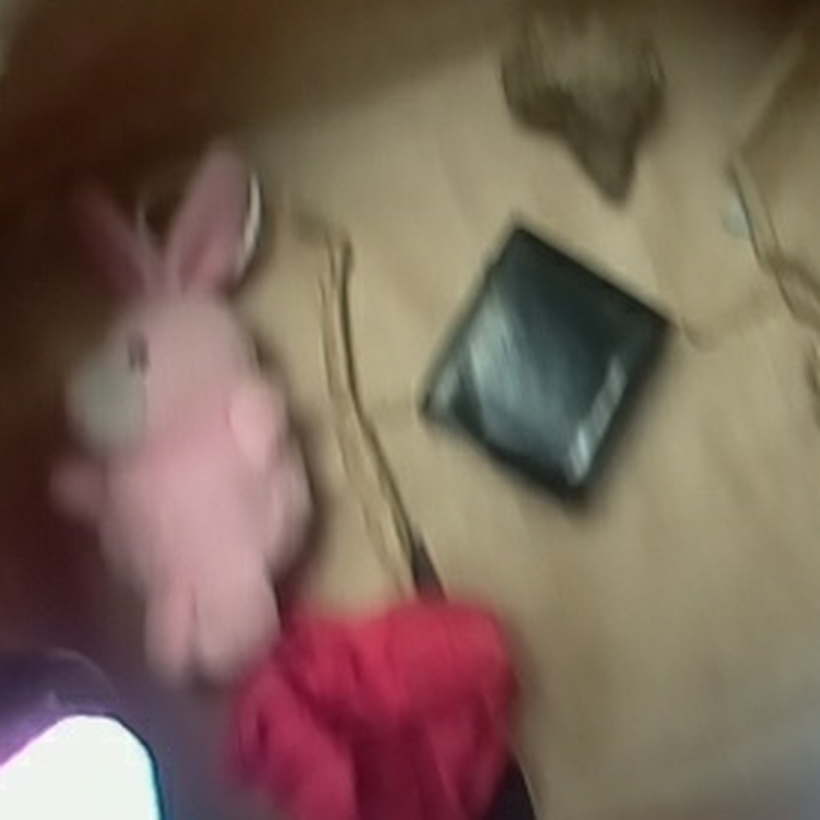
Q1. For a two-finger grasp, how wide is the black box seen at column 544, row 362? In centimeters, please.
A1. 4.2 cm.

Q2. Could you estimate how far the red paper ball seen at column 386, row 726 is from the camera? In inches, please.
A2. 7.4 in.

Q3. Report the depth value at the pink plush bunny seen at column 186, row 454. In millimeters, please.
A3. 194 mm.

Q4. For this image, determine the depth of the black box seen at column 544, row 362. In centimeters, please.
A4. 21.0 cm.

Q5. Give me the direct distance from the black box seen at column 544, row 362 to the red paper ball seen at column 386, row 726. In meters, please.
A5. 0.080 m.

